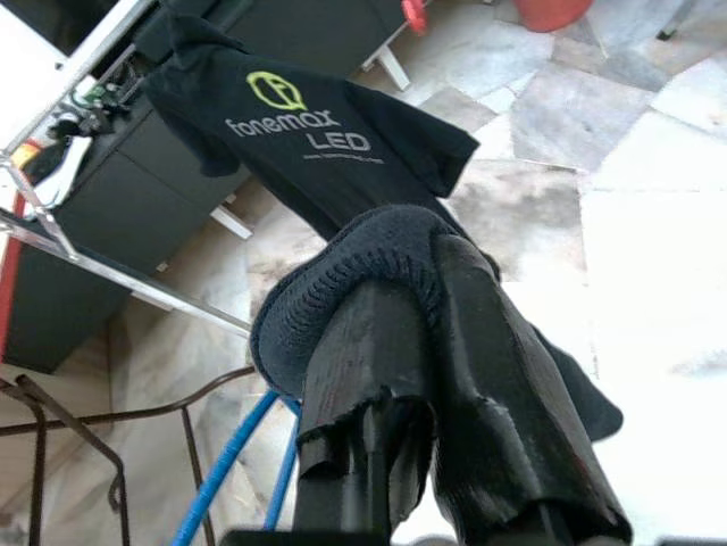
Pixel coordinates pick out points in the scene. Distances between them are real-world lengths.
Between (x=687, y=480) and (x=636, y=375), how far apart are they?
17.1 cm

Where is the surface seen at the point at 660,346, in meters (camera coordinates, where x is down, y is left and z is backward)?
(0.140, -0.528, -0.810)

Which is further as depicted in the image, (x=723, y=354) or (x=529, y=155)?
(x=529, y=155)

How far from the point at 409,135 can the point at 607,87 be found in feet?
2.59

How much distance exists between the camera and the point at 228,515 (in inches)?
44.90

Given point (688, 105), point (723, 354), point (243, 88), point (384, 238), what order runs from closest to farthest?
1. point (384, 238)
2. point (243, 88)
3. point (723, 354)
4. point (688, 105)

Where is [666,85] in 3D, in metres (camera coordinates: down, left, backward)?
(-0.406, -0.678, -1.022)

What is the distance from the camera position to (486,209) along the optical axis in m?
1.13

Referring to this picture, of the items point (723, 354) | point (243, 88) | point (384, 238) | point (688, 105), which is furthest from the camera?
point (688, 105)

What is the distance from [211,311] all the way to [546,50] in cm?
112.6

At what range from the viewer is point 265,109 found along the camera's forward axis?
60.8 cm

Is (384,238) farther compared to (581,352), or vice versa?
(581,352)

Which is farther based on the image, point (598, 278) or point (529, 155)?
point (529, 155)

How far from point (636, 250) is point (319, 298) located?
0.99m

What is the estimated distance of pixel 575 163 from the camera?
1058mm

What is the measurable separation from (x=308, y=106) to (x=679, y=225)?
29.70 inches

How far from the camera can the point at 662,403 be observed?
2.536 feet

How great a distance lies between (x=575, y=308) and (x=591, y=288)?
52 mm

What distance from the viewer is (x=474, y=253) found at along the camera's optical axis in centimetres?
8.1

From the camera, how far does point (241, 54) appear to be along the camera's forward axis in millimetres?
568

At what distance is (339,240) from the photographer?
0.08 m

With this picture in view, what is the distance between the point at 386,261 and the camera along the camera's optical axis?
74 millimetres

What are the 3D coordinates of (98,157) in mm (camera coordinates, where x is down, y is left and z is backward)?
(-288, 696, -1197)
